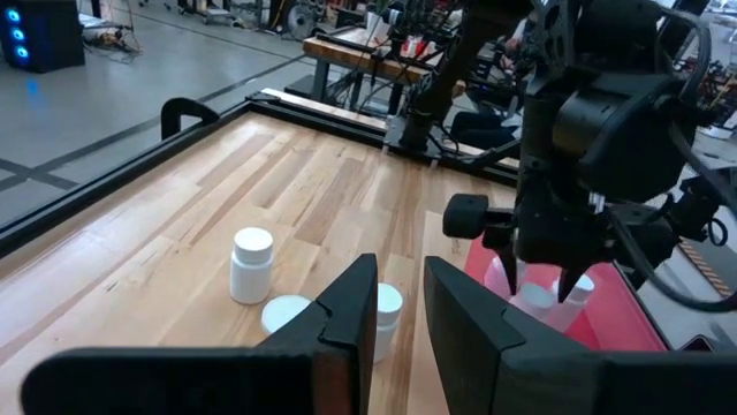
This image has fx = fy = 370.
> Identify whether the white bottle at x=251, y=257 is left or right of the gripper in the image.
Left.
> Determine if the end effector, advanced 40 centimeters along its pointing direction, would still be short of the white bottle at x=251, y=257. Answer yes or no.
No.
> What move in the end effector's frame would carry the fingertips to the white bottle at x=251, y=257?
Left 12.2 centimeters; down 10.4 centimeters; forward 21.3 centimeters.
